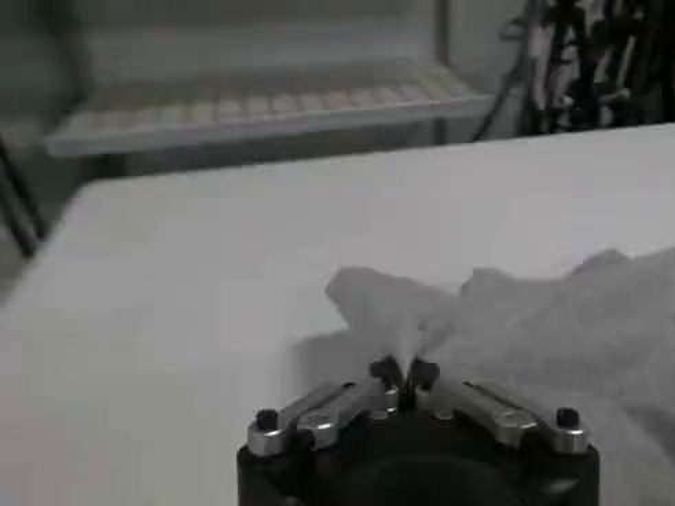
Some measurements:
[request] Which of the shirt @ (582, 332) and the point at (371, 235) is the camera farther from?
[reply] The point at (371, 235) is the farther one.
